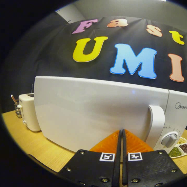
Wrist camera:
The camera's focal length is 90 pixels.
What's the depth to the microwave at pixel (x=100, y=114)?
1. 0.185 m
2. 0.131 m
2
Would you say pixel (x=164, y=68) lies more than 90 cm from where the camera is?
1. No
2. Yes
1
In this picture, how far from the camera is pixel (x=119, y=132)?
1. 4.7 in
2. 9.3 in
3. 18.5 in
1
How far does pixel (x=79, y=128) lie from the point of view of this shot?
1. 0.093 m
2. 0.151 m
2
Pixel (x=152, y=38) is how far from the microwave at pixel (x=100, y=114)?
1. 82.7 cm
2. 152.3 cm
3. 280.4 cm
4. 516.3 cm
1
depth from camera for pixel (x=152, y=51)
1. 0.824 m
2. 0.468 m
2
